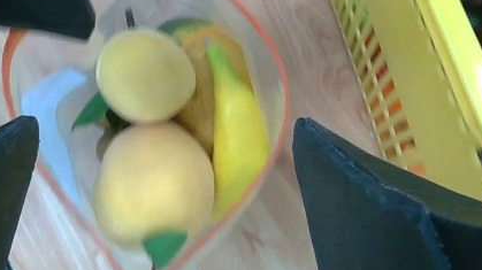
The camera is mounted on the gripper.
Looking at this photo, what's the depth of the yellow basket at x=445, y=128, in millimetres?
Maybe 258 mm.
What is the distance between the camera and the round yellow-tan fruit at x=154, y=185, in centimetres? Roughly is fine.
Roughly 26 cm from the viewpoint.
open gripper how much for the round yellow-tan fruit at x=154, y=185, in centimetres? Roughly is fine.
Something like 7 cm.
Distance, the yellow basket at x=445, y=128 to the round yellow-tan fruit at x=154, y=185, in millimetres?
172 mm or so.
